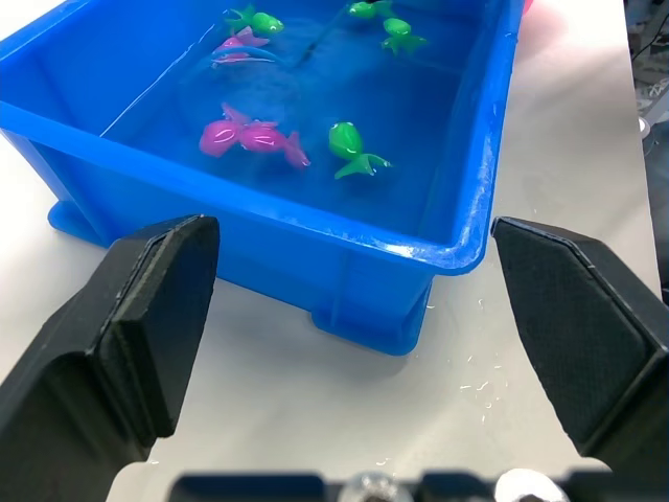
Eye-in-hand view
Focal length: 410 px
Using depth, how far is the surface at (388, 21) from the surface at (122, 161) in m? Roughly is fine. -> Straight line: 0.23 metres.
Using depth, how far is the surface at (399, 396) from the surface at (228, 105) in m? Roughly is fine. -> Straight line: 0.18 metres.
Using depth, how far is the surface at (419, 43) from the surface at (433, 339) in m? Roughly is fine. -> Straight line: 0.22 metres.
Give the depth of the surface at (228, 105) relative to the camera. (in m) Roughly is fine. -> Around 0.24 metres.
